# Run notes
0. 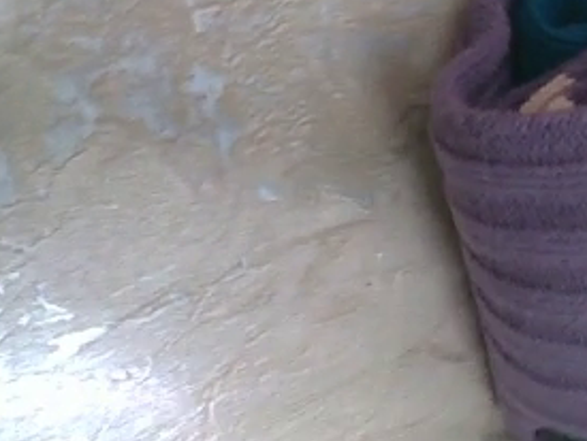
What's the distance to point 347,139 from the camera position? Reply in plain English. It's roughly 5.6 inches from the lens.
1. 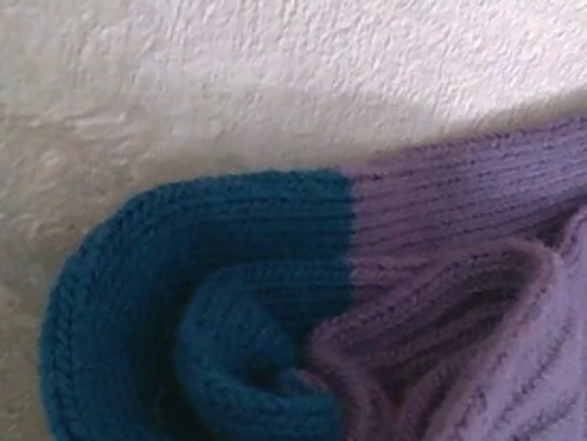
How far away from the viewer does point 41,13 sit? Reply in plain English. Approximately 3.2 inches.
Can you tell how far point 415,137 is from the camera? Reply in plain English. That's 4.1 inches.
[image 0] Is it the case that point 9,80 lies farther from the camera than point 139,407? no
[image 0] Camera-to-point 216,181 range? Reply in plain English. It's roughly 5.1 inches from the lens.
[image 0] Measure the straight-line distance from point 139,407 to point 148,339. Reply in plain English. That's roughly 0.5 inches.
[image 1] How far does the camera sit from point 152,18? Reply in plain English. It's 3.4 inches away.
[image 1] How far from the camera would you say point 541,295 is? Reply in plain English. Approximately 3.7 inches.
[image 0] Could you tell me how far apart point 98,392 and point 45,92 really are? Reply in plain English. About 1.8 inches, straight-line.
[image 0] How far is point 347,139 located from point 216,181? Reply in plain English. Somewhere around 1.0 inches.
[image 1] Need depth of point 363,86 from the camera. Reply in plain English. It's roughly 3.9 inches from the lens.
